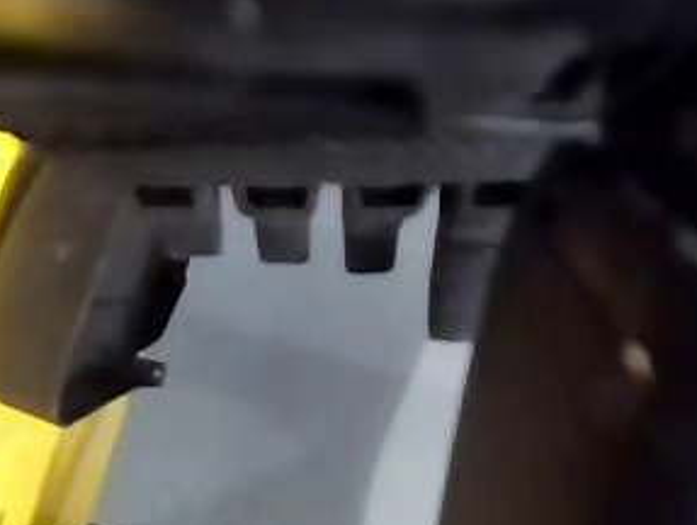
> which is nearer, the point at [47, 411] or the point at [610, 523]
The point at [610, 523].
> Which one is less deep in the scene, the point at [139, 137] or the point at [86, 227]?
The point at [139, 137].
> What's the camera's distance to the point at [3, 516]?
Approximately 37.4 cm.
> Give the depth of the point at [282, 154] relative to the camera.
Approximately 7.1 cm.
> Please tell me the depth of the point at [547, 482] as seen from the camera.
Approximately 5.5 cm.
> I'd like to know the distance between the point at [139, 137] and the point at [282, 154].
Approximately 1.4 cm.
